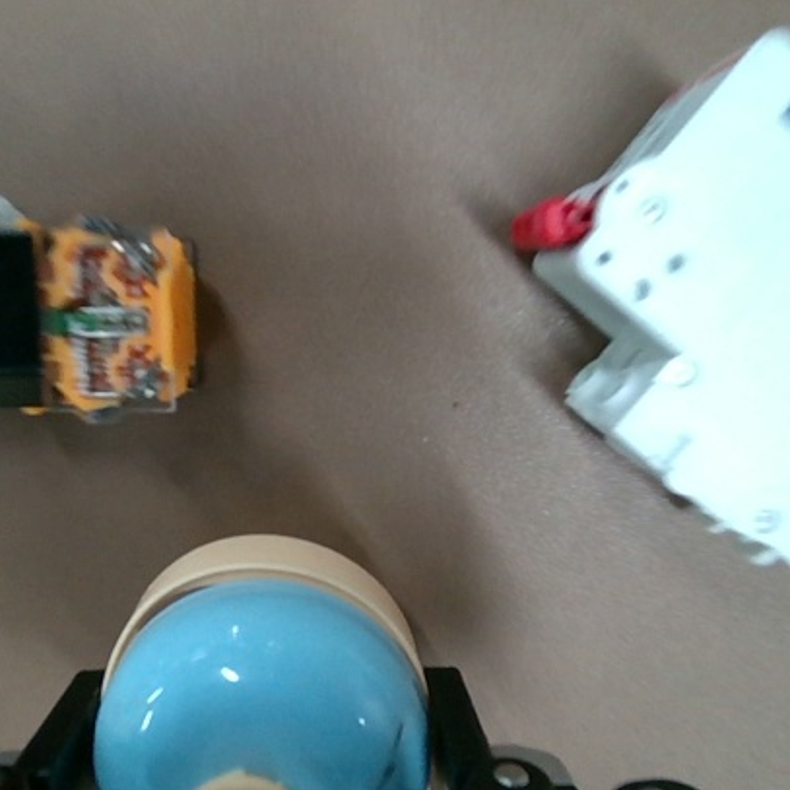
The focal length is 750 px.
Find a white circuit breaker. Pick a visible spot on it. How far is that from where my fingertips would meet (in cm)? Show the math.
Where the fingertips would meet: at (267, 699), depth ≈ 16.4 cm
White circuit breaker: at (750, 259), depth ≈ 11.6 cm
Ahead = object depth - fingertip depth = 11.6 - 16.4 = -4.8 cm
Right of the fingertips ≈ 7.8 cm
Down from the fingertips ≈ -8.6 cm
Straight-line distance = sqrt(ahead^2 + right^2 + down^2) = sqrt((-4.8)^2 + 7.8^2 + (-8.6)^2) = 12.6 cm
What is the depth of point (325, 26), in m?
0.15
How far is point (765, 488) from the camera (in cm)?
12.2
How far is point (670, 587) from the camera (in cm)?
16.2
